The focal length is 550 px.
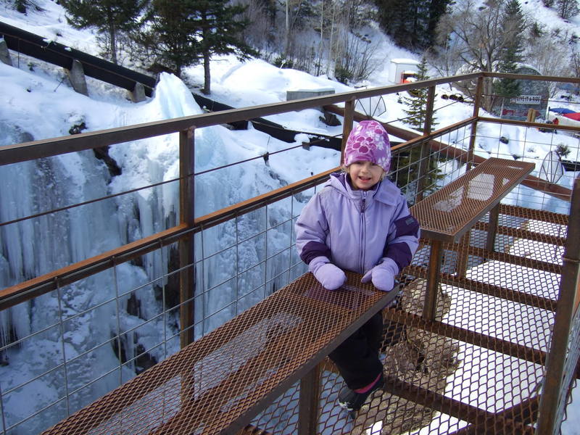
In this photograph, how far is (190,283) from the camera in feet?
7.30

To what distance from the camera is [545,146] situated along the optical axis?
1853 cm

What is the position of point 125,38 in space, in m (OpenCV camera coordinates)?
(-4.66, -5.05, 15.45)

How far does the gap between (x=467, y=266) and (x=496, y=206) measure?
1.35ft

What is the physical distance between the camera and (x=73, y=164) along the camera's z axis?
8703 mm

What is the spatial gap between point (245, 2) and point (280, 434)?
24.3 metres

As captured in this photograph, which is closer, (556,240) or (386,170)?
(386,170)

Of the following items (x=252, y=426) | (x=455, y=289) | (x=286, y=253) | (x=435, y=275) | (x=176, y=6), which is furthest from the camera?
(x=176, y=6)

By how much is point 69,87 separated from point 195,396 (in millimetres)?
11288

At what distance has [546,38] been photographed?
90.3 feet

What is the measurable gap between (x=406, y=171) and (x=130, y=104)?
234 inches

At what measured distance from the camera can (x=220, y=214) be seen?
2.18m

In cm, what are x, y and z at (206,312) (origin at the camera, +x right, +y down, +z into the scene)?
(-129, 146, 841)

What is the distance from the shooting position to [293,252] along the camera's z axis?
32.7 ft

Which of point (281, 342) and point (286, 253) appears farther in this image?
point (286, 253)

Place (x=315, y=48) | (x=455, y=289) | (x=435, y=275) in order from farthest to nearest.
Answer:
(x=315, y=48) > (x=455, y=289) > (x=435, y=275)

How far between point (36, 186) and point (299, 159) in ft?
18.4

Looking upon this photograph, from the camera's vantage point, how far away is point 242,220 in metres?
8.89

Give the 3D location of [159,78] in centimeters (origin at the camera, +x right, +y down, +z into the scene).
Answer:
(-295, -313, 1230)

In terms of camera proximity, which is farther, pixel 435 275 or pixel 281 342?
pixel 435 275

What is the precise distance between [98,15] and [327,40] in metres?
13.5

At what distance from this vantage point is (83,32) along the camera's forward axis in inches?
680

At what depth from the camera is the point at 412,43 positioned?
1142 inches
